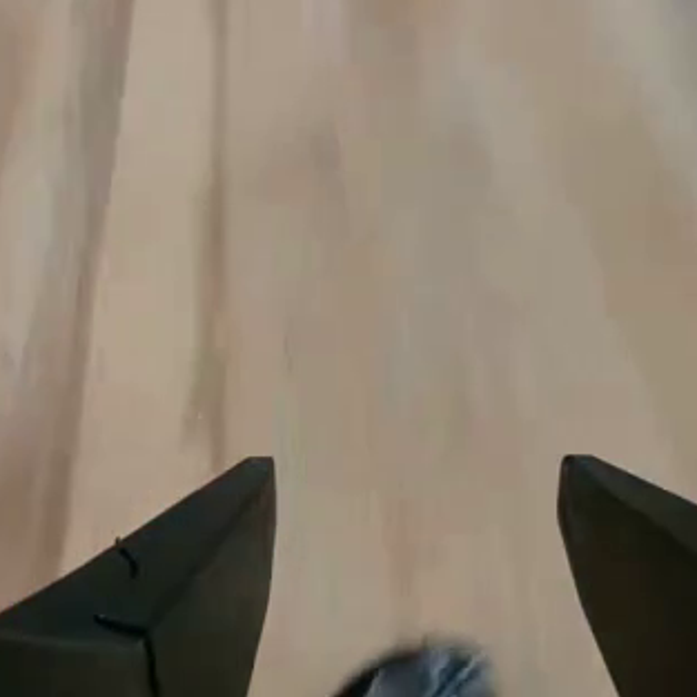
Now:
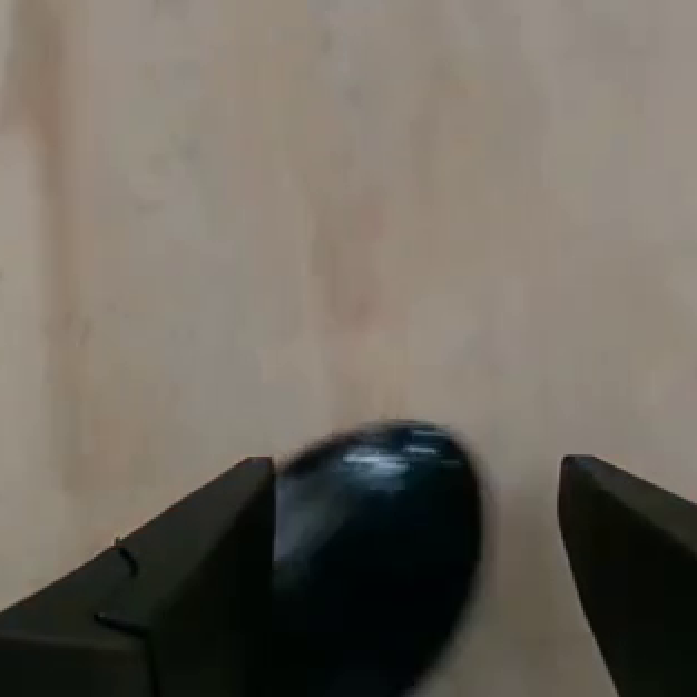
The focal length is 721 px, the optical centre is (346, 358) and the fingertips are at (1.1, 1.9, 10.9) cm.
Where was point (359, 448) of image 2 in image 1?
[413, 662]
